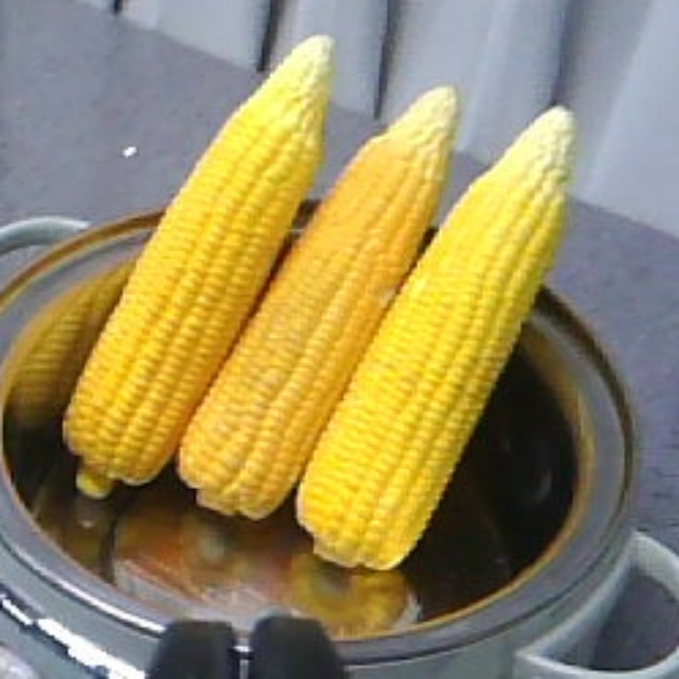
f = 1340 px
> Is the resting cob closer to the right or left edge of the photo?
left
> For the quickest grab of the resting cob, should the gripper parked at the right or left edge of the picture be used?
left
